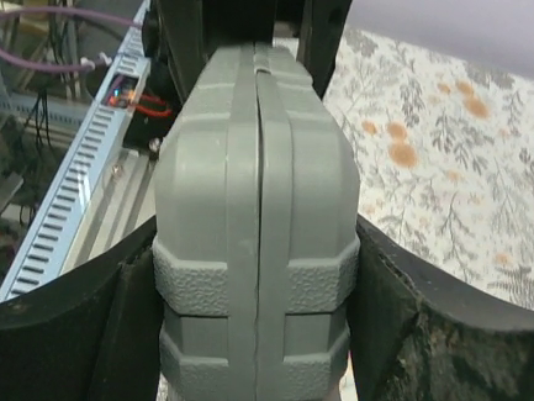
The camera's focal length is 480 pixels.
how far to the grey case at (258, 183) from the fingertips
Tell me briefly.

About 5.0 cm.

